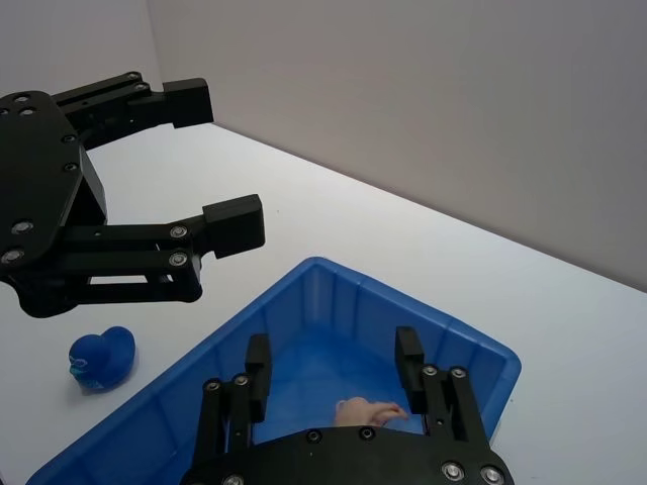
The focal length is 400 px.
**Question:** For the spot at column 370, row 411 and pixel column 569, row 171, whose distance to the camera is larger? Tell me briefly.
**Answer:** Farther: pixel column 569, row 171

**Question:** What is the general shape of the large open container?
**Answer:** The container is rectangular with rounded corners.

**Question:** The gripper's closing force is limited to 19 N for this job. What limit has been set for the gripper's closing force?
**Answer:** The gripper's closing force is limited to 19 N.

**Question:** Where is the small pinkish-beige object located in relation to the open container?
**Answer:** Inside the container

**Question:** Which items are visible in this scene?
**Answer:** The scene shows two black grippers, a blue bin, a small blue toy resembling a duck, and a pinkish-beige object on or above a white surface.

